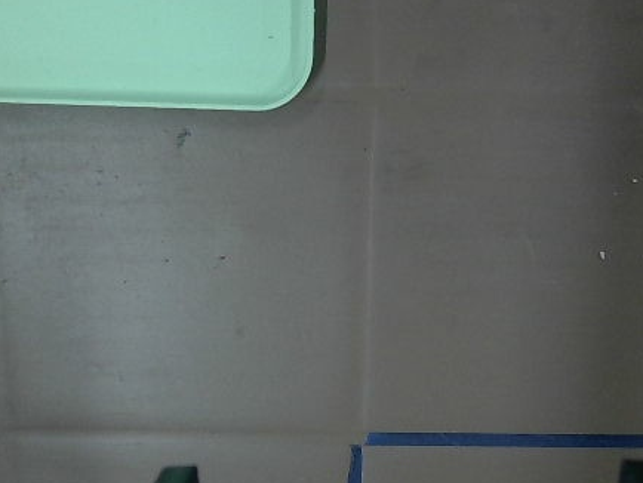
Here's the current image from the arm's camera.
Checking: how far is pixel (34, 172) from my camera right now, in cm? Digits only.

44.5

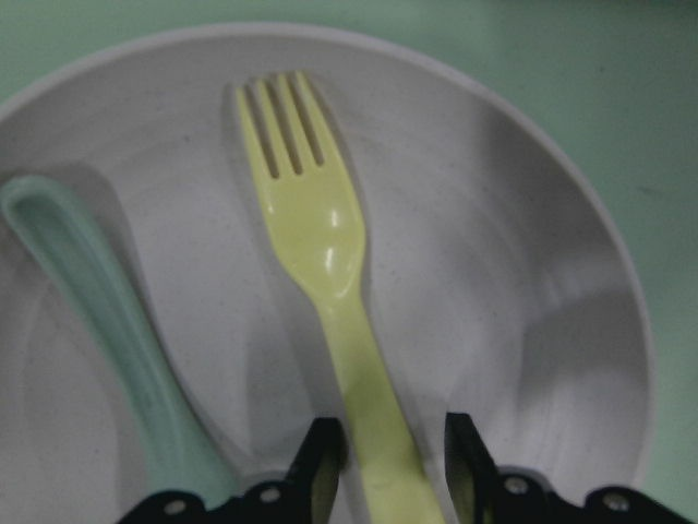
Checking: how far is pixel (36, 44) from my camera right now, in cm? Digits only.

12.6

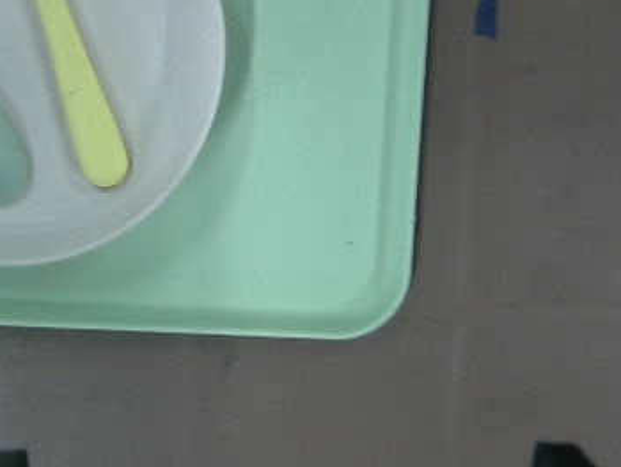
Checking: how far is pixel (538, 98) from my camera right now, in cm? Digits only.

40.3

